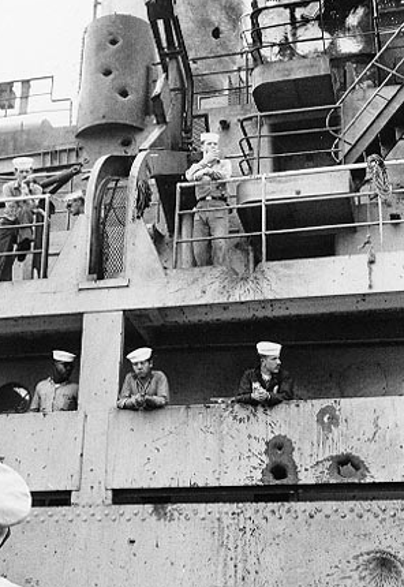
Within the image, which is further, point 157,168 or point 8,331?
point 157,168

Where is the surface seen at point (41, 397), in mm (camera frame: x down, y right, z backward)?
(975, -1499, -9646)

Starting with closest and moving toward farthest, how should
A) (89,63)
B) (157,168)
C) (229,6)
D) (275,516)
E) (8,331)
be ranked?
(275,516)
(8,331)
(157,168)
(89,63)
(229,6)

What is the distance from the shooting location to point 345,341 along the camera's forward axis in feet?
33.4

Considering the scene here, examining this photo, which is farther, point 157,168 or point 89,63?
point 89,63

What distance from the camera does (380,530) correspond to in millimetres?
7937

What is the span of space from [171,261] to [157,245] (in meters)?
0.35

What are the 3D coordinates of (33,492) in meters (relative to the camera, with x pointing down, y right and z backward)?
(1.71, -1.45, -8.84)

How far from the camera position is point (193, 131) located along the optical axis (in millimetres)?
13746

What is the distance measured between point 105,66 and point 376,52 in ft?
12.2

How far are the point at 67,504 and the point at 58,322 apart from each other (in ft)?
5.98

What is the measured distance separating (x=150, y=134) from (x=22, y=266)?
2866 millimetres

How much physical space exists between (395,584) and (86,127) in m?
8.16

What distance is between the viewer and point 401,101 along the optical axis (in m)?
12.0

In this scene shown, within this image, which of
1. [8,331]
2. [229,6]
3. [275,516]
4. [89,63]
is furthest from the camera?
[229,6]

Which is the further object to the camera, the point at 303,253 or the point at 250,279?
the point at 303,253

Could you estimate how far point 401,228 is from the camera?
11024mm

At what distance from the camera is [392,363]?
10010 mm

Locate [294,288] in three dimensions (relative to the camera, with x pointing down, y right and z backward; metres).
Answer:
(-0.04, 0.81, -9.21)

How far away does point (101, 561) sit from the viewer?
8246 millimetres

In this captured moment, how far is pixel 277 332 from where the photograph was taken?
10.3 meters

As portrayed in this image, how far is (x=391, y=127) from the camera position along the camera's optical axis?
1218cm

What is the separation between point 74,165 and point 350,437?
6449 mm
